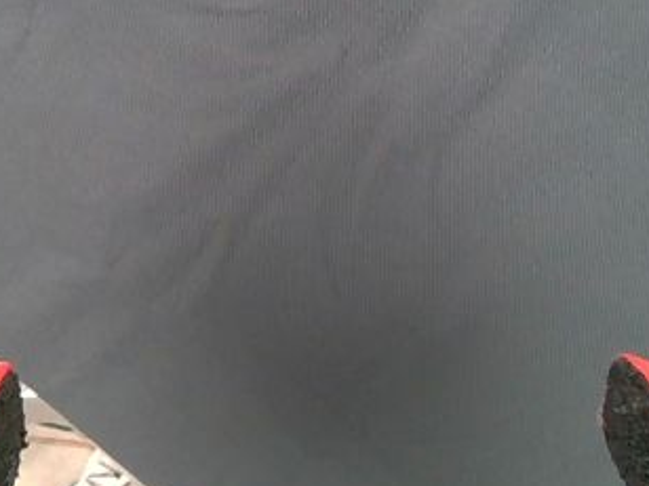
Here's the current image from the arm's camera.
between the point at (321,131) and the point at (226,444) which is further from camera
point at (226,444)

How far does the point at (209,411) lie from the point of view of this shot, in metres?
0.270

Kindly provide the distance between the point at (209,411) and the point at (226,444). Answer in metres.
0.014

